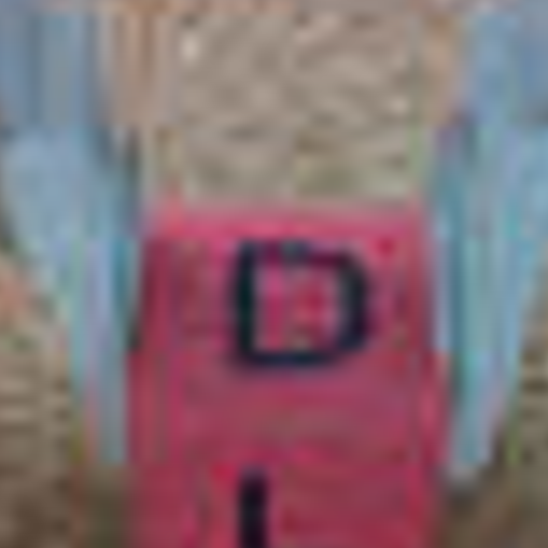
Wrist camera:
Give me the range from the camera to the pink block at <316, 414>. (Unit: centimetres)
Its depth is about 15.8 cm.
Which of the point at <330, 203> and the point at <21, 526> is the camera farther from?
That's the point at <330, 203>.
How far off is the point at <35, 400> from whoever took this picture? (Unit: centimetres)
It's about 19.9 cm away.
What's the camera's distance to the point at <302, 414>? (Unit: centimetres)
15.9 cm.
